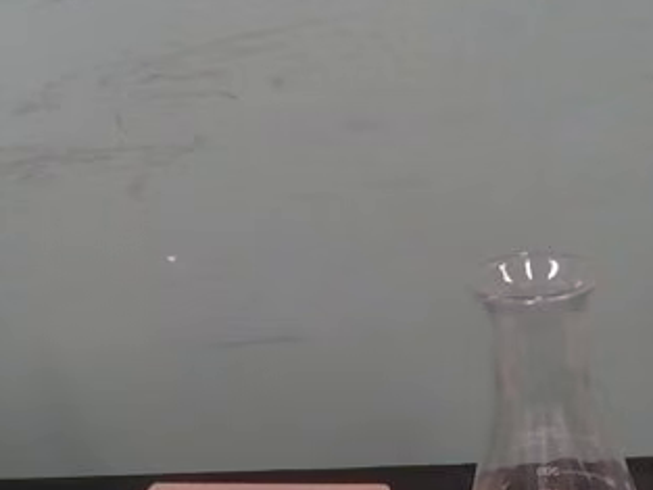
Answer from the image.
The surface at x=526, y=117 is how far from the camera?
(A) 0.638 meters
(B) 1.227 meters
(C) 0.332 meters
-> A
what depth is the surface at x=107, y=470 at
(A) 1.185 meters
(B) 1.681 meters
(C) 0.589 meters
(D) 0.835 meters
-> D
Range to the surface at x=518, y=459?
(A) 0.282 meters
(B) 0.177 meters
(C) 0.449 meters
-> A
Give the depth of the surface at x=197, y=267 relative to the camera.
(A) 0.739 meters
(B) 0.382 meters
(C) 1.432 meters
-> A
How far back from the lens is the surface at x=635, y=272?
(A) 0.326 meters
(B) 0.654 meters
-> B
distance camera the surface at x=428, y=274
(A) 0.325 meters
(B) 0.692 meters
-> B
